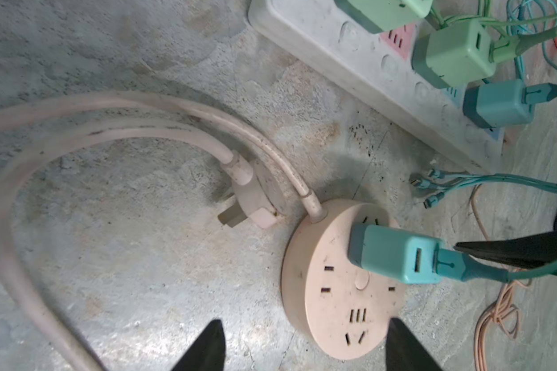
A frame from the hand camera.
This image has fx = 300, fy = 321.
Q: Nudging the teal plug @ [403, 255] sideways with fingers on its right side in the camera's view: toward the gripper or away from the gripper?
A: Toward the gripper
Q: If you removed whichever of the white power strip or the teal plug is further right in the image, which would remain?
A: The white power strip
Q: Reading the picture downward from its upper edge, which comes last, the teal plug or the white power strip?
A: The teal plug
